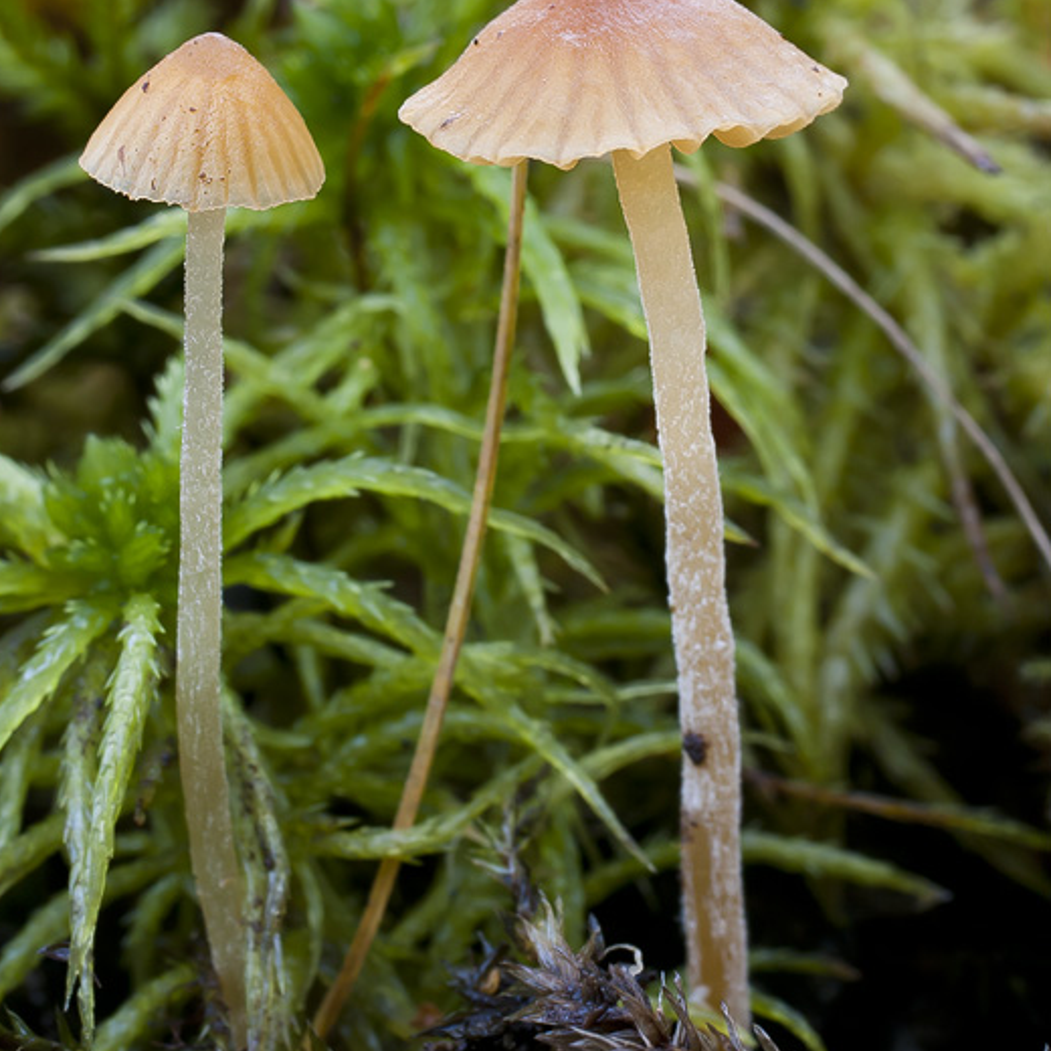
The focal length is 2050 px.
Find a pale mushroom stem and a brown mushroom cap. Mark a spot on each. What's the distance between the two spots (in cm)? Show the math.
Pale mushroom stem: at (692, 583), depth ≈ 7.9 cm
Brown mushroom cap: at (619, 69), depth ≈ 7.0 cm
Offset across the image ≈ 1.9 cm
Depth offset = 7.9 - 7.0 = 0.9 cm
Distance = sqrt(offset across the image^2 + depth offset^2) = sqrt(1.9^2 + 0.9^2) = 2.1 cm
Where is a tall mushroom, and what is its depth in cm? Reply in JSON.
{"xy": [643, 108], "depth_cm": 7.0}
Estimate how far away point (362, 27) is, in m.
0.102
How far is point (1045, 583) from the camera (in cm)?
11.2
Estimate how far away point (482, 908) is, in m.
0.091
